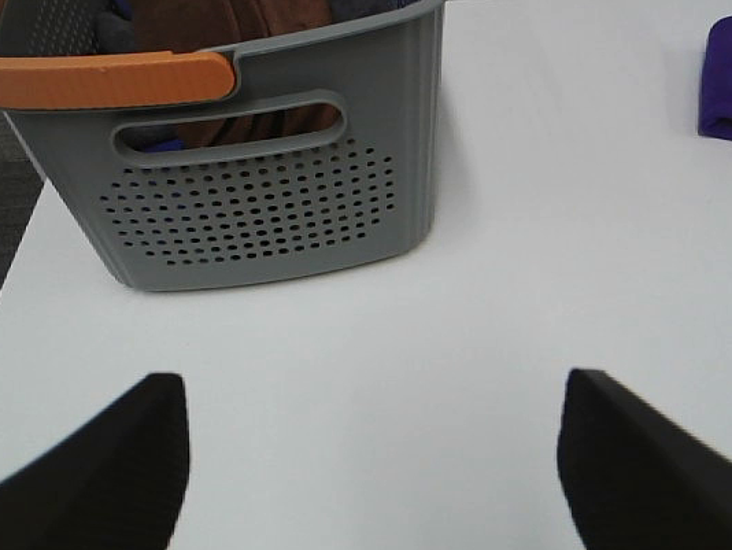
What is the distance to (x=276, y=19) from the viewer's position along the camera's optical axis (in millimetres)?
488

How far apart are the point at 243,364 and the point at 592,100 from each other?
37.4 cm

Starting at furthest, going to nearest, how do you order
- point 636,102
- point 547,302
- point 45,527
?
point 636,102, point 547,302, point 45,527

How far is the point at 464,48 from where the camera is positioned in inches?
25.19

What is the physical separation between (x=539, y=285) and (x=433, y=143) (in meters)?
0.13

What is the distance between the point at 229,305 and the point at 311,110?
16.0cm

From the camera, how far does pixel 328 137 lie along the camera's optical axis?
0.37 meters

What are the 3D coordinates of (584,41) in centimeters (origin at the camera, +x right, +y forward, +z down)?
(20.8, 63.6, -22.2)

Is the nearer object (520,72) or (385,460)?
(385,460)

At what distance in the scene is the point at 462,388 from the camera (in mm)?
423

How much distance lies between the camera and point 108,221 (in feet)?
1.38

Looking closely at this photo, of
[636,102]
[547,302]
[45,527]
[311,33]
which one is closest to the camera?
[45,527]

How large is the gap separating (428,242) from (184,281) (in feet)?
0.58

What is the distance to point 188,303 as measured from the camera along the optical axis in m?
0.48

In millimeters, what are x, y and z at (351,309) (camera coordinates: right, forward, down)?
(-10, 466, 23)

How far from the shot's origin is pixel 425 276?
478mm

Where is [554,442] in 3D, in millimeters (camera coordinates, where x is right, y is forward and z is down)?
(110, 399, 97)

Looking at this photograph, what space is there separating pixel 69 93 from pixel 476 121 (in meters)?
0.35

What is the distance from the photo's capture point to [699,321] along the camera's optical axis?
0.44 meters

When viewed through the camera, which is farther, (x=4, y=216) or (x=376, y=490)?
(x=4, y=216)

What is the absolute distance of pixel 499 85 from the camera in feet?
1.98

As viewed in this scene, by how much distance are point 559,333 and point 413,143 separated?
15.9cm

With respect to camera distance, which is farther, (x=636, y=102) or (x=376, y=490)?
(x=636, y=102)
